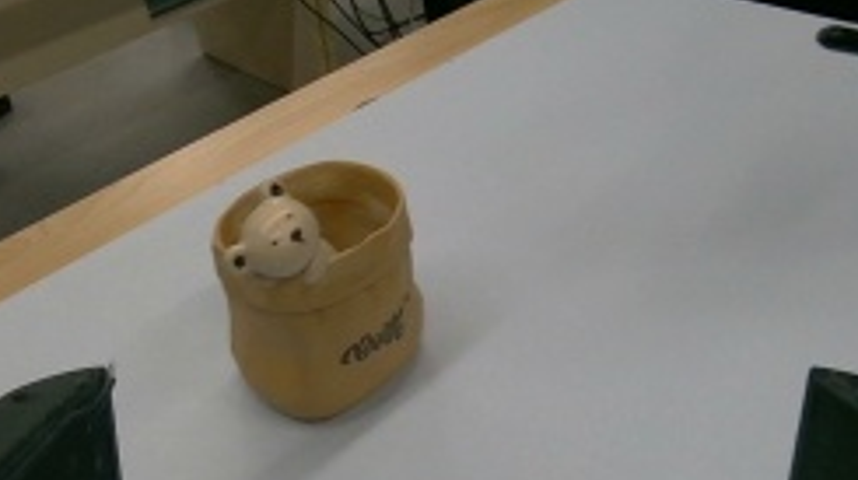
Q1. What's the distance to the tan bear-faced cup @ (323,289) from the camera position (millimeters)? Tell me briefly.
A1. Along the camera's viewing axis, the tan bear-faced cup @ (323,289) is 276 millimeters out.

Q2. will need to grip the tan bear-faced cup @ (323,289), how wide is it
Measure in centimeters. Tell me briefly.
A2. The tan bear-faced cup @ (323,289) is roughly 7.3 centimeters across.

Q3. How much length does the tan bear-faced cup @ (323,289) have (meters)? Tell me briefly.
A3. Physically, the tan bear-faced cup @ (323,289) is about 0.103 meters in length.

